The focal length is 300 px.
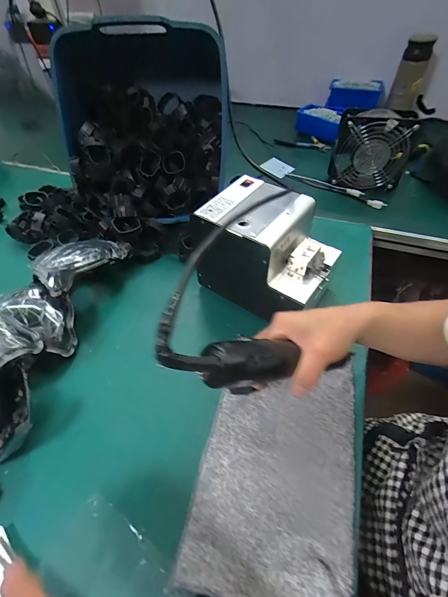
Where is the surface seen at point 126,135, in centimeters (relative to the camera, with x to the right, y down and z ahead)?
(-18.1, -30.4, 54.9)

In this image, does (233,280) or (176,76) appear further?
(176,76)

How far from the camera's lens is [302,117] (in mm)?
846

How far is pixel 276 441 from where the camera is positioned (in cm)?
33.8

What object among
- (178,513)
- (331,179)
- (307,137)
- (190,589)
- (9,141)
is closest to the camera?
(190,589)

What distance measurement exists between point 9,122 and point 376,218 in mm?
1100

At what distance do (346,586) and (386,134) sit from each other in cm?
69.8

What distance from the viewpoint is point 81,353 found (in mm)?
426

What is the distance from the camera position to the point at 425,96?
2.680ft

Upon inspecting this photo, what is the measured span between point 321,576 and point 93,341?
14.79 inches

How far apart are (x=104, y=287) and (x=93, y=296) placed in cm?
2.4

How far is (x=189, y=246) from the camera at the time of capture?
503mm

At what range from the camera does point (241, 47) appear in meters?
1.055

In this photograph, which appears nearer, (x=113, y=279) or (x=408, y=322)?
(x=408, y=322)

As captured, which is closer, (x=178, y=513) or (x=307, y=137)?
(x=178, y=513)

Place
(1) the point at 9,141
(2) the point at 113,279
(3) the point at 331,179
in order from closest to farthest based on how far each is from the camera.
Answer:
(2) the point at 113,279 < (3) the point at 331,179 < (1) the point at 9,141

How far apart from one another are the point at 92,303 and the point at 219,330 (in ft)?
0.714

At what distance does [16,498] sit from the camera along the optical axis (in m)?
0.312

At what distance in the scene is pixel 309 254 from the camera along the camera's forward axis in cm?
39.0

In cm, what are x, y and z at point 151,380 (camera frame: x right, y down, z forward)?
(-9.9, 11.2, 40.3)

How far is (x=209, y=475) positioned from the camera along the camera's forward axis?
0.316m

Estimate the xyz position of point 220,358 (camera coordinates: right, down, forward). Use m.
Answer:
(-0.002, 0.045, 0.223)

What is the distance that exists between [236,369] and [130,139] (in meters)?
0.507
